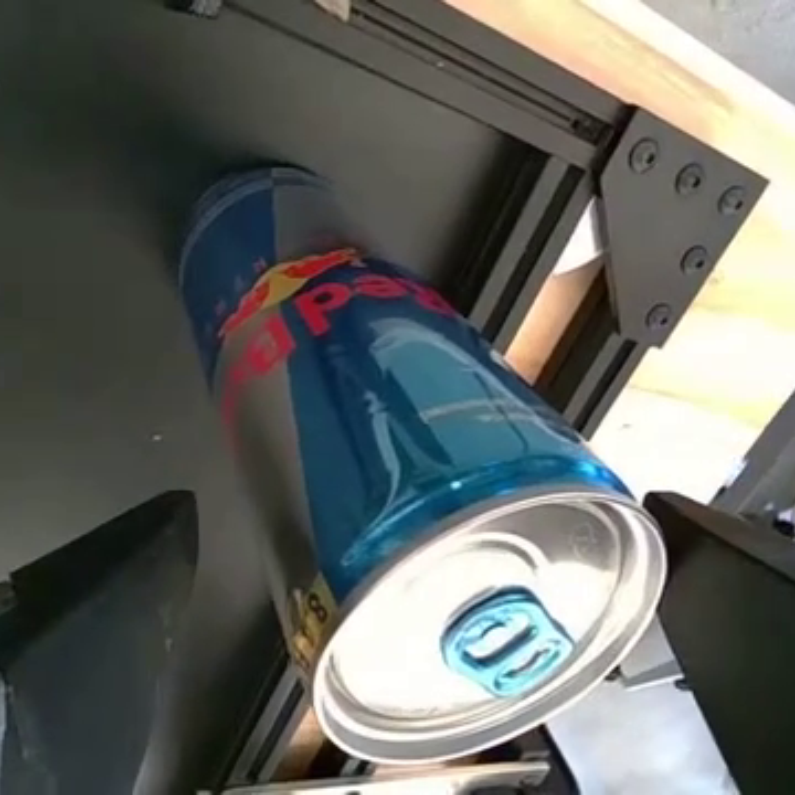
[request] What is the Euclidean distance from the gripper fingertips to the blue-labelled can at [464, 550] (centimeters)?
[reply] About 2.4 cm.
